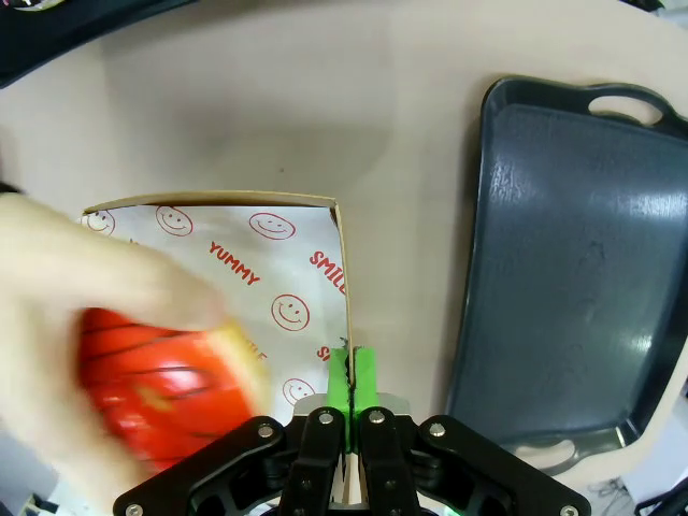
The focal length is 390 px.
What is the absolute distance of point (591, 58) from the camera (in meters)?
0.24

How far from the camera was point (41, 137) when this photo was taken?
27.9cm

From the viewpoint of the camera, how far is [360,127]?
0.904ft

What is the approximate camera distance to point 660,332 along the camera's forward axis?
33.5 cm

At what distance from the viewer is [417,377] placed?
0.35 m

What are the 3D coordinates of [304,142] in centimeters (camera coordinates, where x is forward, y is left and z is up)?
(28.1, 3.3, 9.3)

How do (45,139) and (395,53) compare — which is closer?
(395,53)

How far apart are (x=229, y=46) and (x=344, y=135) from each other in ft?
0.38

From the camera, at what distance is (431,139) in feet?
0.91

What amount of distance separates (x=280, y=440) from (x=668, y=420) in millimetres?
585

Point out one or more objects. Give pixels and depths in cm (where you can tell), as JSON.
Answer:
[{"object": "red donut", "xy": [162, 374]}, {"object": "box wall", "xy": [342, 282], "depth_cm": 13.9}]

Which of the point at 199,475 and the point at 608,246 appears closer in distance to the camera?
the point at 199,475

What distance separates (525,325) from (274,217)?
0.28m

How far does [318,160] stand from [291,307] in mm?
171

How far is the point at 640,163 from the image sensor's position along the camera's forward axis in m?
0.27

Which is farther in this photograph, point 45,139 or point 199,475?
point 45,139

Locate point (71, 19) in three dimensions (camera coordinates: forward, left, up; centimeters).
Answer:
(23.7, 25.3, 22.5)

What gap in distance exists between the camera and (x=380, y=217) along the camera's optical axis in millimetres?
301
